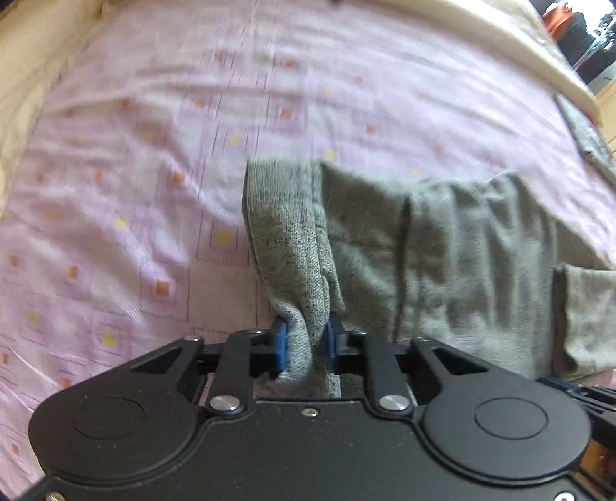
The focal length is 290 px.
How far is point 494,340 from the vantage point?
0.187m

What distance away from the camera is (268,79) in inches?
10.04

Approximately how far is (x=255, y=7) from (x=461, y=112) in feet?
1.144

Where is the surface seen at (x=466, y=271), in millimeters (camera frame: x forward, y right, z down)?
(194, 117, 14)

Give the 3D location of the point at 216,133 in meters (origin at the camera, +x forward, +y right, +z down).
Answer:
(0.218, -0.079, -0.099)

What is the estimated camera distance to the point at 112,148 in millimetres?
196

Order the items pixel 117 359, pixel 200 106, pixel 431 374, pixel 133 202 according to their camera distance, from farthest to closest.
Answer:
pixel 200 106
pixel 133 202
pixel 117 359
pixel 431 374

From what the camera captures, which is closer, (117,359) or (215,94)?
(117,359)

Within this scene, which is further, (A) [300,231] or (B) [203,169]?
(B) [203,169]

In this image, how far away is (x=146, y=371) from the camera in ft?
0.241

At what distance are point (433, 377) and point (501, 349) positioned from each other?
0.172 metres

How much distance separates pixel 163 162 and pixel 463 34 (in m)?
0.702

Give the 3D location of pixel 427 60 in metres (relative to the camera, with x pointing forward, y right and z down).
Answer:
(0.348, 0.181, -0.299)

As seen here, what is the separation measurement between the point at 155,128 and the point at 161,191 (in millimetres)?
70

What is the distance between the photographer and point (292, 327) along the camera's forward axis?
0.134m

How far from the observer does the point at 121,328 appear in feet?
0.509

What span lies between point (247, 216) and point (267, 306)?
2.44 inches

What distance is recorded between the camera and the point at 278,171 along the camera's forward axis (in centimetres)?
15.8

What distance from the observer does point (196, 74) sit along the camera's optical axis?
242mm

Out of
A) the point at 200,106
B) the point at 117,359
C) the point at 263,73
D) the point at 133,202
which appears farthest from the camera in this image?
the point at 263,73

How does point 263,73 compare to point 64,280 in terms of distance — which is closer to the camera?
point 64,280

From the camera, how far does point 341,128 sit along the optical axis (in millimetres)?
247

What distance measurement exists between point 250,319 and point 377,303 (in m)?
0.079
